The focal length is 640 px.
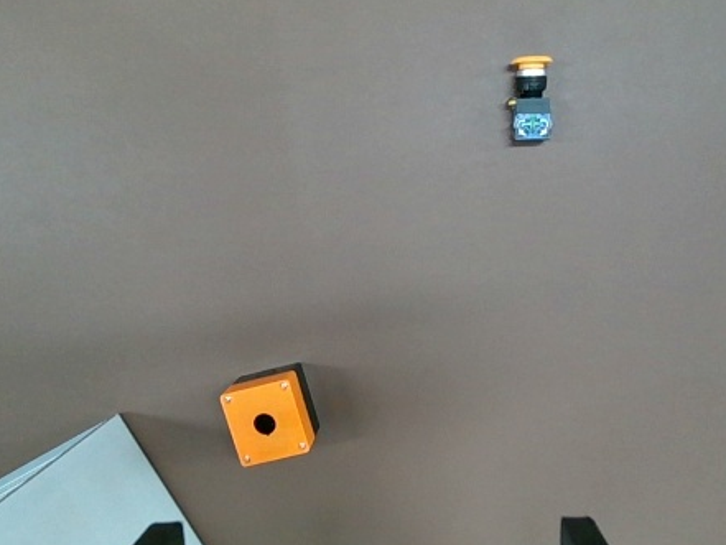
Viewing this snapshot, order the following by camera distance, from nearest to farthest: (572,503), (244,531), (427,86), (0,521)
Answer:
(0,521) < (427,86) < (572,503) < (244,531)

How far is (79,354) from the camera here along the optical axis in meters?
0.705

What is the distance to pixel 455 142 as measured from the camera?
63.2 cm

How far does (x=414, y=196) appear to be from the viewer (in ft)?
2.110

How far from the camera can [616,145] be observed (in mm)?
614

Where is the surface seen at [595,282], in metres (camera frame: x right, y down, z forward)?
(0.238, 0.010, 0.635)

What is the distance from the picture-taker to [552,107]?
61.7cm

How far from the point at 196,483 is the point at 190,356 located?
0.145 m

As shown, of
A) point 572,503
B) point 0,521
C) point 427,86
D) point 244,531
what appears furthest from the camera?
point 244,531

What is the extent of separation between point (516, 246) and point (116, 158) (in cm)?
41.6

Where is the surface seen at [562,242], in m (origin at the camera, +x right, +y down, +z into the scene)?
(0.202, -0.030, 0.633)

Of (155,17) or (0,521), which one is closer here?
(0,521)

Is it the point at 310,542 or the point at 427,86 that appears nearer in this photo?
the point at 427,86

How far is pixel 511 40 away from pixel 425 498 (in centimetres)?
48.3

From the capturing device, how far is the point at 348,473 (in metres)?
0.692

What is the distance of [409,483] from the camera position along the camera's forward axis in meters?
0.686

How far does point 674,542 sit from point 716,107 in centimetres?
46.4

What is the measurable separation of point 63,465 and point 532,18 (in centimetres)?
59.8

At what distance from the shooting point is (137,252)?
683 mm

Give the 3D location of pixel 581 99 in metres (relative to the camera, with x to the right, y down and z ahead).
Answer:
(0.214, -0.169, 0.612)

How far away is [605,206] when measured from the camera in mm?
623

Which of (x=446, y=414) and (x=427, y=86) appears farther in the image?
(x=446, y=414)

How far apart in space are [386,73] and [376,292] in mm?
217
